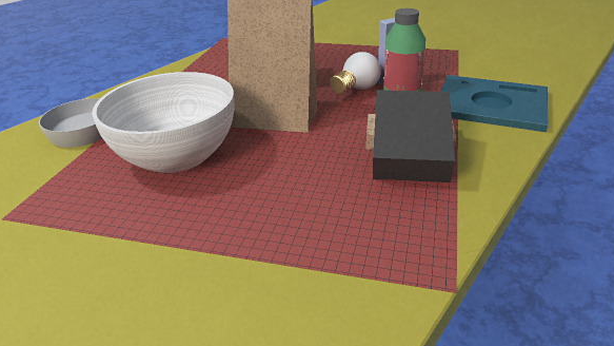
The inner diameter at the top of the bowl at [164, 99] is 13.8 cm.
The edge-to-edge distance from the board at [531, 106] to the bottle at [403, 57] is 2.5 cm.
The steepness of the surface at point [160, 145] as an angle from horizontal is 82 deg.
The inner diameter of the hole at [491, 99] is 5.1 cm.
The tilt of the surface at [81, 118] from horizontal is 2 deg.
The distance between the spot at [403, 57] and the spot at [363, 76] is 6.4 cm.
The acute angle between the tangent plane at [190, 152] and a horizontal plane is 67 deg.
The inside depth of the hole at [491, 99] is 0.9 cm.
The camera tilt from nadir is 55 deg.
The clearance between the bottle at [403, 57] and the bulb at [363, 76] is 0.7 cm.
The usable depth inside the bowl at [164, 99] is 6.8 cm.
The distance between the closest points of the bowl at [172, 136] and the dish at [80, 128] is 4.1 cm.
